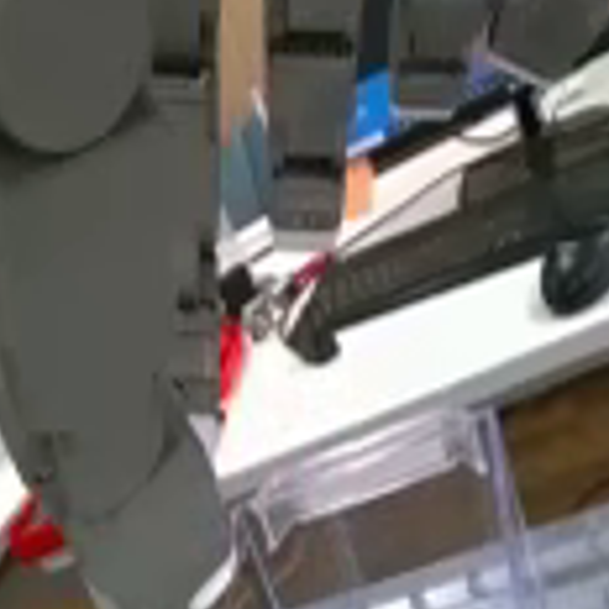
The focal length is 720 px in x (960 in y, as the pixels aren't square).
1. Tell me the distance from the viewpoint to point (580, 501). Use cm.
169.6 cm
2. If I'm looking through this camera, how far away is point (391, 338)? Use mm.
717 mm
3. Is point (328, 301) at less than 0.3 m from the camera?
no
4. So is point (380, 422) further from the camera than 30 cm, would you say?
yes
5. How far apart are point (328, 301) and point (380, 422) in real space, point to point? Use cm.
24.9 cm
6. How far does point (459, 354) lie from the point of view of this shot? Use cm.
62.2 cm
